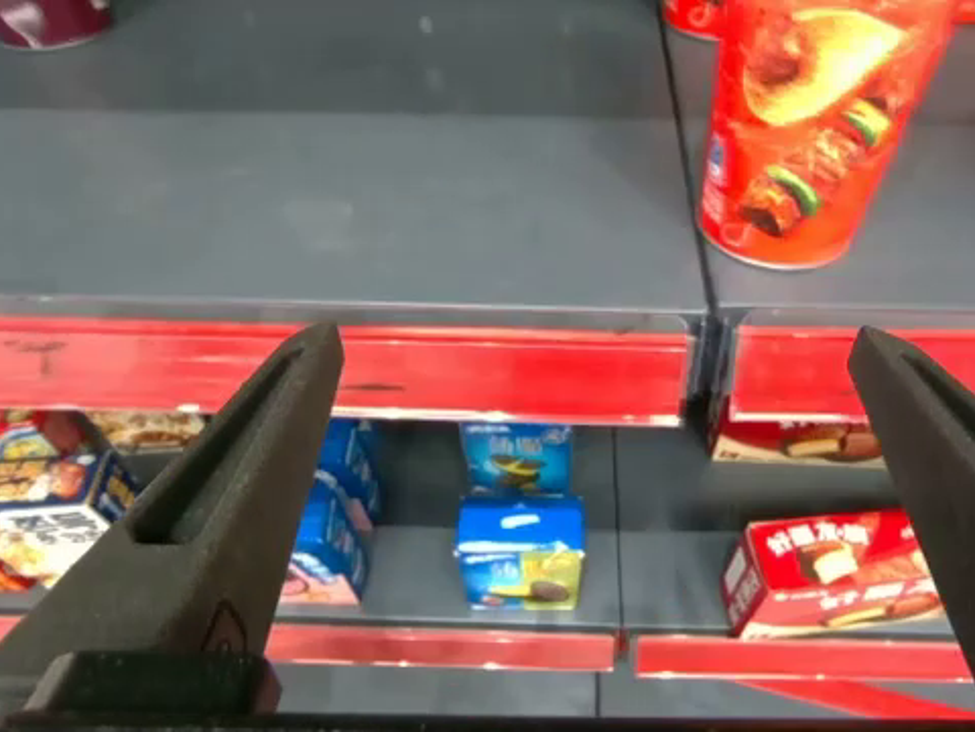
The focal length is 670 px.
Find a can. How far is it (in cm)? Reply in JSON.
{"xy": [825, 70], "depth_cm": 20.3}
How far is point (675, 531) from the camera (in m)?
0.594
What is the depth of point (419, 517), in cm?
58.9
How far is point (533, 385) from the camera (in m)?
0.259
